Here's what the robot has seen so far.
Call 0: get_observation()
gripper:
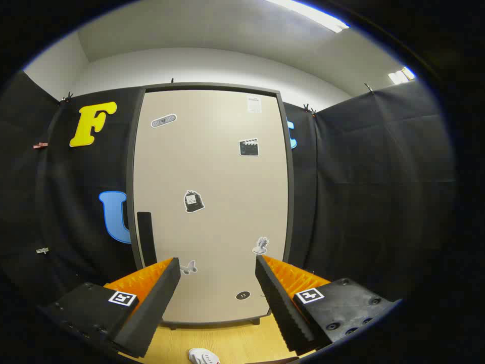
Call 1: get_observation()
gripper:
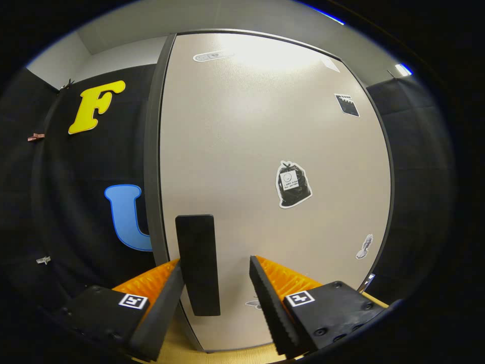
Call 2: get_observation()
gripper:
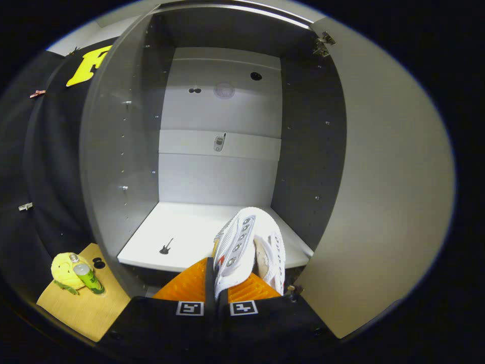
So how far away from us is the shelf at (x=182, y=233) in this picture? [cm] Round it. approx. 29 cm
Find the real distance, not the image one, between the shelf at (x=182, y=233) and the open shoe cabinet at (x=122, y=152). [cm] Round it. approx. 20 cm
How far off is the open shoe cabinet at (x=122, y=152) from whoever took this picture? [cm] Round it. approx. 21 cm
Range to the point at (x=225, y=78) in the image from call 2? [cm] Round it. approx. 40 cm
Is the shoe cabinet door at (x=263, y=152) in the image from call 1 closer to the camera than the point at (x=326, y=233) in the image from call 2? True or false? true
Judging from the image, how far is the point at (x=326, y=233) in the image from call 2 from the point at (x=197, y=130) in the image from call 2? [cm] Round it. approx. 41 cm
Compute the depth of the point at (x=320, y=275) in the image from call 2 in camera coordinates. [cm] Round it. approx. 21 cm
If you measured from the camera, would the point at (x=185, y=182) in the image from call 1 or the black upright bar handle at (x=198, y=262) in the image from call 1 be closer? the black upright bar handle at (x=198, y=262) in the image from call 1
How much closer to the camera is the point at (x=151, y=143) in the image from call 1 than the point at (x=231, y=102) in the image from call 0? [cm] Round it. 22 cm
